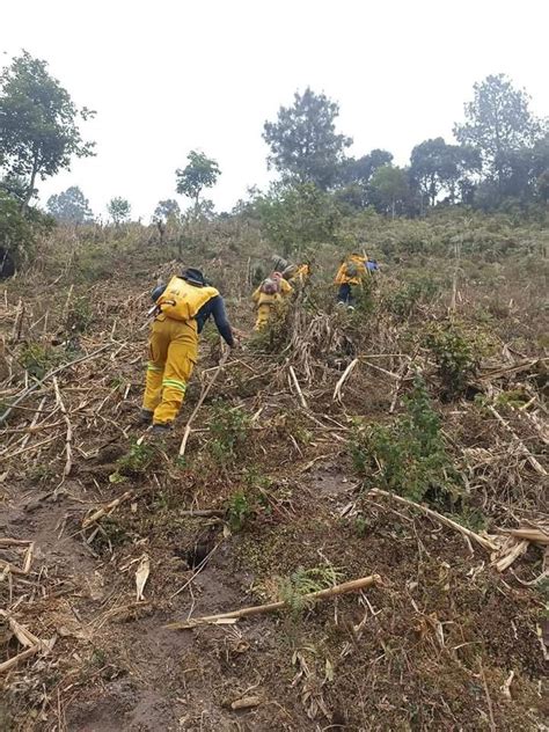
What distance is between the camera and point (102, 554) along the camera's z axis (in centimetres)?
318

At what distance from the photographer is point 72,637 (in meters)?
2.50

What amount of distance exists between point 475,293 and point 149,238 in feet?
26.5

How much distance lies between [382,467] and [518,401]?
1.89 meters

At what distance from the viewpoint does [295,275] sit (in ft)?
20.8

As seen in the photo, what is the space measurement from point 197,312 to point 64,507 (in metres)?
1.84

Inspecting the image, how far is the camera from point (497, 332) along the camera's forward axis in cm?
720

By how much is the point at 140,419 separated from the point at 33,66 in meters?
13.6

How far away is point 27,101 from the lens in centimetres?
1391

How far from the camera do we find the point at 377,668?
2246mm

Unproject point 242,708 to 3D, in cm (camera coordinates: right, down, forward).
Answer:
(-13, 136, 216)

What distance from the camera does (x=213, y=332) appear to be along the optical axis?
6.32m

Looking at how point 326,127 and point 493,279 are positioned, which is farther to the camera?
point 326,127

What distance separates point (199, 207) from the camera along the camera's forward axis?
18.6 metres

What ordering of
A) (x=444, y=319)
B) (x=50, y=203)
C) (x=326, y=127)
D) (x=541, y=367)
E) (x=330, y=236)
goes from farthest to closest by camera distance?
(x=50, y=203) > (x=326, y=127) > (x=330, y=236) > (x=444, y=319) > (x=541, y=367)

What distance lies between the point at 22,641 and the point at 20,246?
10209 millimetres

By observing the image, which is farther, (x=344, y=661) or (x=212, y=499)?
(x=212, y=499)

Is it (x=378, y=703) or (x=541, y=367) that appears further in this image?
(x=541, y=367)

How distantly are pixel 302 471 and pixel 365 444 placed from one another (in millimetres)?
464

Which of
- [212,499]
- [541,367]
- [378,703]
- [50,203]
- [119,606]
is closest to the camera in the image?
[378,703]

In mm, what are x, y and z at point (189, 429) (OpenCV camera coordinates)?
(-660, 489, 4223)

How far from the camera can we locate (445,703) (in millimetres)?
2074

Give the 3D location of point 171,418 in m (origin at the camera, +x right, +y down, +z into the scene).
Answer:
(-0.82, 0.42, 4.36)
